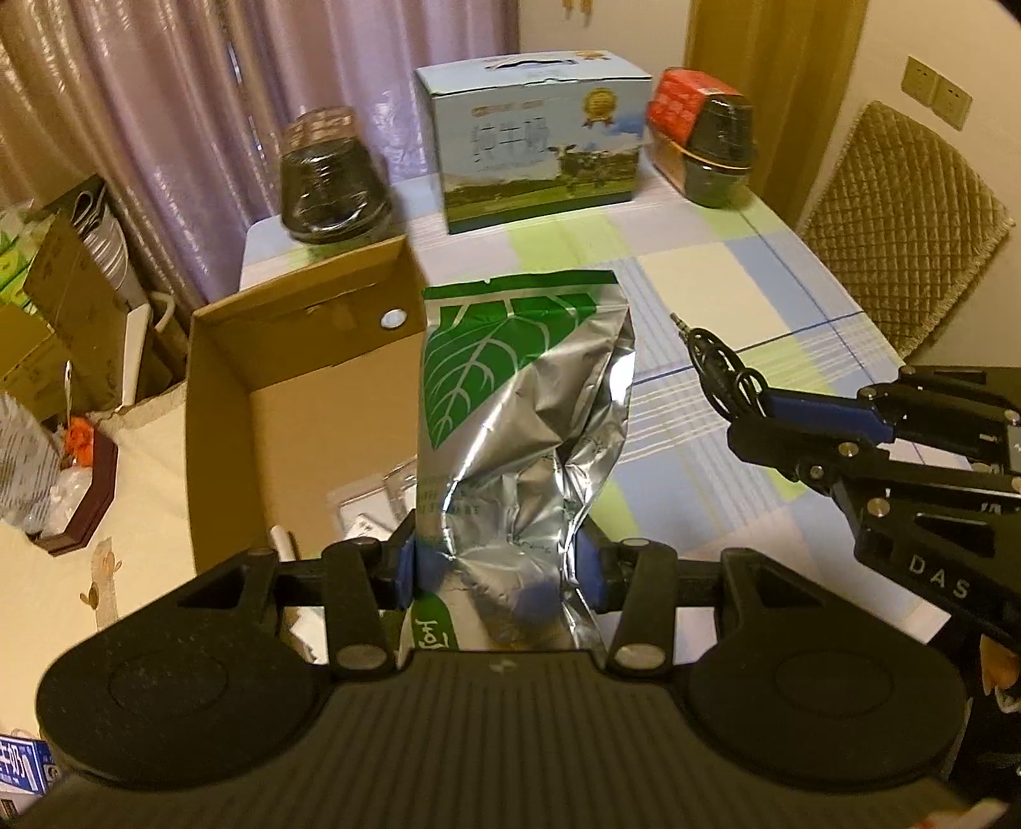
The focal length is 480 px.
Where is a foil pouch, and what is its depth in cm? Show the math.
Pixel: (526, 361)
Edges: (418, 454), (612, 466)
Apparent size = √((612 − 418)² + (466 − 454)²) = 194 px
True size ≈ 5.2 cm
Depth = focal length × true size ÷ apparent size = 480 × 5.2 ÷ 194 = 12.9 cm
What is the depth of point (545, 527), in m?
0.117
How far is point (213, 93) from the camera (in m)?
0.950
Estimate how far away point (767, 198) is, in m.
0.940
